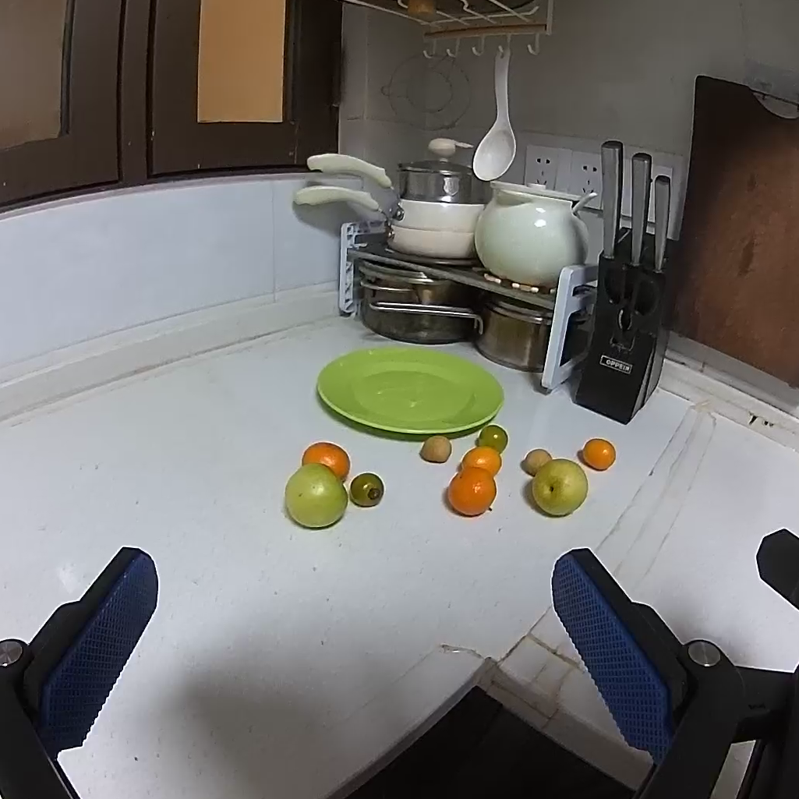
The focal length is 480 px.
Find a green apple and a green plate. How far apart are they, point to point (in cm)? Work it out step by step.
Green apple: pixel (561, 486), depth ≈ 37.6 cm
Green plate: pixel (409, 390), depth ≈ 59.0 cm
Difference across the image ≈ 14.0 cm
Depth difference = 59.0 - 37.6 = 21.4 cm
Distance = √(difference across the image² + depth difference²) = √(14.0² + 21.4²) = 25.6 cm
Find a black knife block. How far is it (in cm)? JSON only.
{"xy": [622, 366], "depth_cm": 52.4}
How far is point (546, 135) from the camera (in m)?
0.645
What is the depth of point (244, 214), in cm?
65.8
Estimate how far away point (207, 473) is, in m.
0.436
